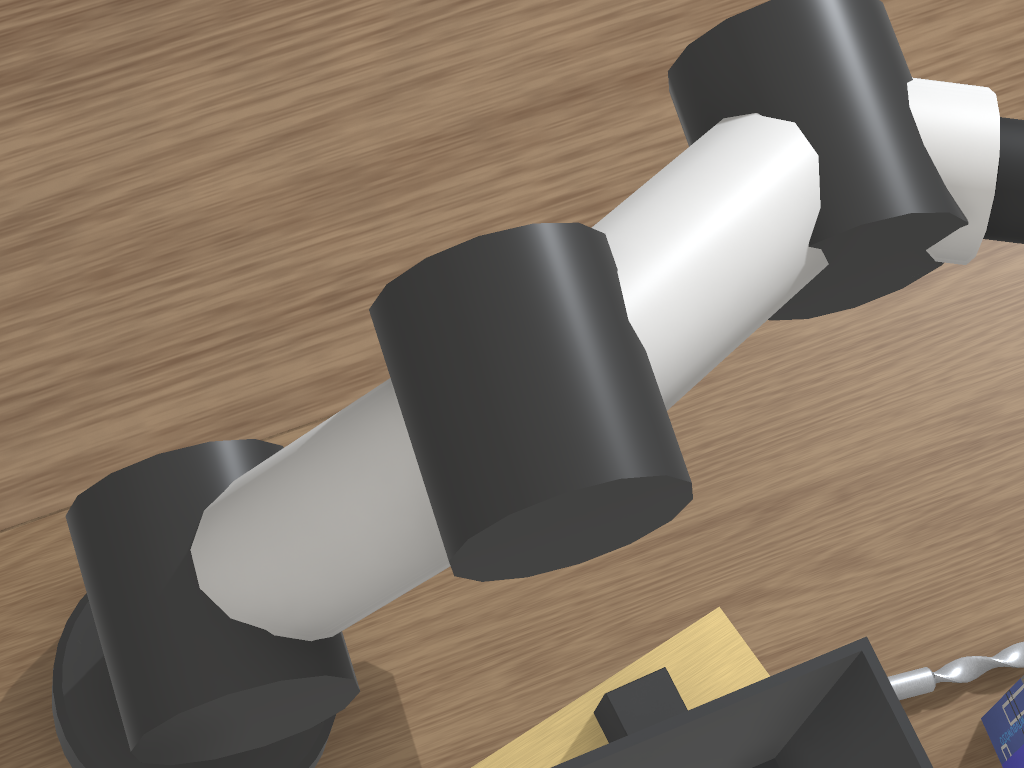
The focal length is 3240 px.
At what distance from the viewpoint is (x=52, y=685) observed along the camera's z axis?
147.5 cm

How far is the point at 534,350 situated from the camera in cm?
121.0

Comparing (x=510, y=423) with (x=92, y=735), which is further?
(x=92, y=735)

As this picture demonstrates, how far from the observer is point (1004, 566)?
1.58m

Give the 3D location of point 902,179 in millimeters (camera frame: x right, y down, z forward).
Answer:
(160, -84, 1323)

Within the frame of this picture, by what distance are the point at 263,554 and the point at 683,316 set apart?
194 millimetres

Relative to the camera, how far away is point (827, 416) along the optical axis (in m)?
1.60

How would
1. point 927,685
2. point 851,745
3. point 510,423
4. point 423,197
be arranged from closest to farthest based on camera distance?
point 510,423, point 851,745, point 927,685, point 423,197

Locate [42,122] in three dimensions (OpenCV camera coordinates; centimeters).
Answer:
(-36.3, -20.2, 250.4)

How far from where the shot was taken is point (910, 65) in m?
2.64

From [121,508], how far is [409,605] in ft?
0.75

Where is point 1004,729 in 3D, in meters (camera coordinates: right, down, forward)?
(0.232, 0.163, 1.524)

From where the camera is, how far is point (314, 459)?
1.28m

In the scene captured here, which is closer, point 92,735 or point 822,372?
point 92,735

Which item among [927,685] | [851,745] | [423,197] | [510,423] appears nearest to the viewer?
[510,423]

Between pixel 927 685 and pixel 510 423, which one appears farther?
pixel 927 685

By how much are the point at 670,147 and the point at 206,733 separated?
1.30 meters

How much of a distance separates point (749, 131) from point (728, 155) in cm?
1.9

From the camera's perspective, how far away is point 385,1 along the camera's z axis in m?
2.59

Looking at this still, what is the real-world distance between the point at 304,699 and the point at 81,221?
1.19 meters

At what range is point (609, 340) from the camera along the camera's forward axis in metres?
1.22

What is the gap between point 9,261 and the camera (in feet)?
8.06

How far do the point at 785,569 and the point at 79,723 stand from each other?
351 mm
